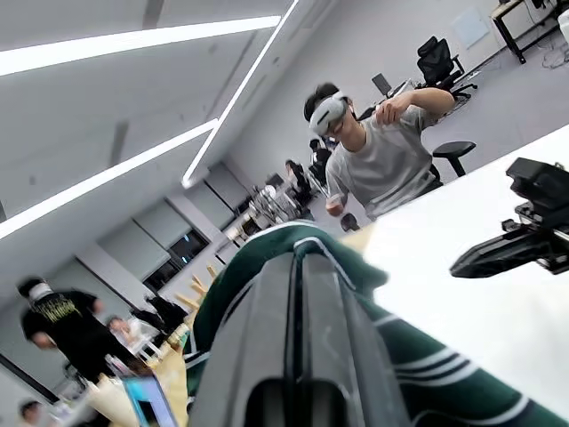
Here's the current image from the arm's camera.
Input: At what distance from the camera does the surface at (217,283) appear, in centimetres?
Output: Estimated at 11.1 cm.
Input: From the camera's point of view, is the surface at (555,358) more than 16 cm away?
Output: Yes
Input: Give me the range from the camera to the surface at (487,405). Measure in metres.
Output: Depth: 0.084 m.
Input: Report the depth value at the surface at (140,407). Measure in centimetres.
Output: It's about 59.1 cm away.
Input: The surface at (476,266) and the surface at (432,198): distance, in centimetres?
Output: 49.2 cm
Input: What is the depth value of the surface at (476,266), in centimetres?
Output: Roughly 25.3 cm.
